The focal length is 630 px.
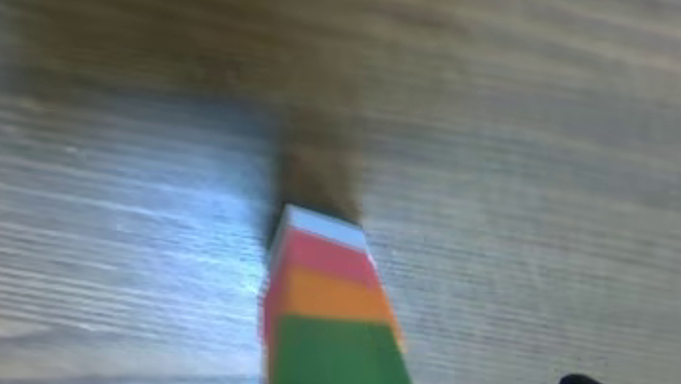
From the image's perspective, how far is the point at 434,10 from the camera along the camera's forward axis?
0.20 meters

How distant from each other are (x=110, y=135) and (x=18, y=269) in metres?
0.06

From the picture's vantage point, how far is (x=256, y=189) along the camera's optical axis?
20.7 cm

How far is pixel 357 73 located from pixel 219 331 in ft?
0.33

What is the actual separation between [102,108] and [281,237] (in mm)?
70

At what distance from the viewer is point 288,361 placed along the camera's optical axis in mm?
125

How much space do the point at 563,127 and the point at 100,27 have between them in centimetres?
14.9

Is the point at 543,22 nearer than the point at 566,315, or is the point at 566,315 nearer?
the point at 543,22

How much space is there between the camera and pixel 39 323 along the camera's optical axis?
8.26 inches

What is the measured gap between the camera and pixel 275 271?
0.588 feet

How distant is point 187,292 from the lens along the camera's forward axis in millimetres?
214

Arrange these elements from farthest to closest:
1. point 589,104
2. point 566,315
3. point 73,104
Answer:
point 566,315 → point 589,104 → point 73,104

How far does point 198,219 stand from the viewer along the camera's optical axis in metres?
0.21

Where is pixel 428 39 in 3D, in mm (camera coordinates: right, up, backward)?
(26, 46, -201)

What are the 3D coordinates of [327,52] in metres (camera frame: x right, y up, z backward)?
(-0.005, 0.043, -0.198)

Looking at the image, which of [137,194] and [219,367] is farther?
[219,367]

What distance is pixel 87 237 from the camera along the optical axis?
8.01 inches

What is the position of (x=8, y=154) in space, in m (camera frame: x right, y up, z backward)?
(-0.109, 0.013, -0.192)

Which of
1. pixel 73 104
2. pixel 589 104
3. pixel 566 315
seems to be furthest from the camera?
pixel 566 315

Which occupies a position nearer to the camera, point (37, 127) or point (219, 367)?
point (37, 127)

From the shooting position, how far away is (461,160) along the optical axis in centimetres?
21.3

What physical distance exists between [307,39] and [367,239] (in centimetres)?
6.9

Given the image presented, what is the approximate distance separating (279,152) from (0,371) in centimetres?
13.1
